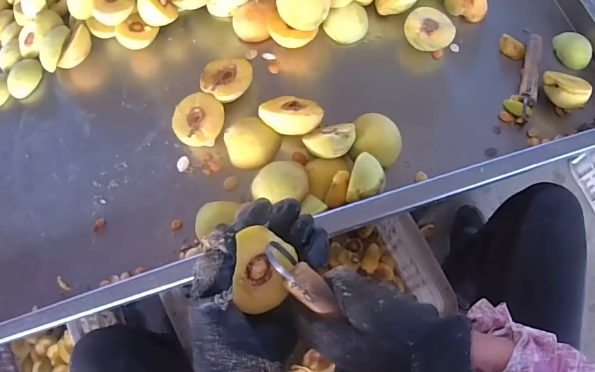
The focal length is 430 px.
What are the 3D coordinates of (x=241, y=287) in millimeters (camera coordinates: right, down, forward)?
(-41, 72, 299)

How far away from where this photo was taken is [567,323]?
14.19 inches

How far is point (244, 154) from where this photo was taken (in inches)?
17.60

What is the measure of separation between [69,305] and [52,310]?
0.026m

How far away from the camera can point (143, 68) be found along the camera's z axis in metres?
0.551

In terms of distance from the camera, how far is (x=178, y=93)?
0.509 meters

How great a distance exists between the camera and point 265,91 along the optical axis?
509mm

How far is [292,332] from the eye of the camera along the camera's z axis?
0.309 metres

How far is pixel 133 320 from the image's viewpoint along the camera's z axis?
30.18 inches

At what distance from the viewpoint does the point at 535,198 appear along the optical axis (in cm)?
38.3

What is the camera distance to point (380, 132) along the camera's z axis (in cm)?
44.4

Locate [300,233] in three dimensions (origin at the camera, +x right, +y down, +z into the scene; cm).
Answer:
(0.2, 3.6, 32.5)

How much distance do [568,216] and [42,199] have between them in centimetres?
62.5

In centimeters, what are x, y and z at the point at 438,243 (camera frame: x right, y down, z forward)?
(27.8, 11.3, 80.2)

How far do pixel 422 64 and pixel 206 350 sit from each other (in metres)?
0.419

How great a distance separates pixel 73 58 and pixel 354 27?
37.7 cm
